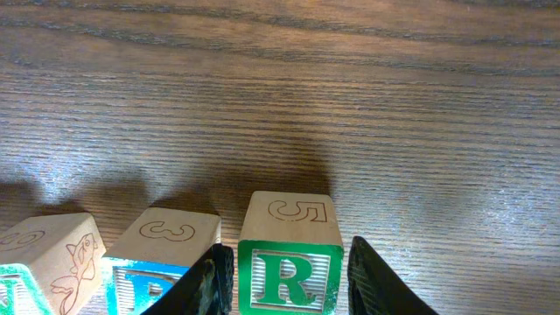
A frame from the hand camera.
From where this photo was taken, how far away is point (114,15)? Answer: 9.2 cm
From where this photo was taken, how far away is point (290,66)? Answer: 9.4 cm
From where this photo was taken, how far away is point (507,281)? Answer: 11.6 cm
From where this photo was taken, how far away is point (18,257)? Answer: 9.1 cm
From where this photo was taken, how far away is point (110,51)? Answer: 9.5 cm
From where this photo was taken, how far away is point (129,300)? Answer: 9.1 cm
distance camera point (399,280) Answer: 6.9 cm
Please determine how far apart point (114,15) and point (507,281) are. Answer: 17.9 cm
